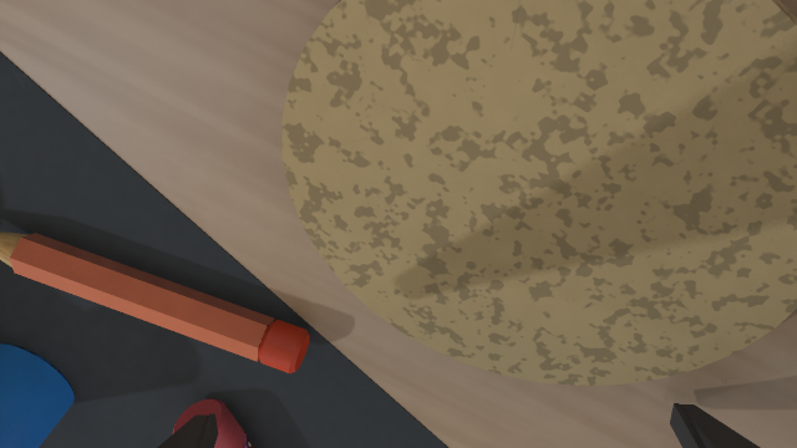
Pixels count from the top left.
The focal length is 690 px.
The planar move that aligns the end effector with the pencil located at 156,300 is 65 millimeters to the left and 11 millimeters up.
Measured along the approach axis, the fingertips are short of the pencil located at 156,300 by 29 millimeters.
In the pointing direction, the distance still to close between the jaws and the point at 235,77 is 14 millimeters.
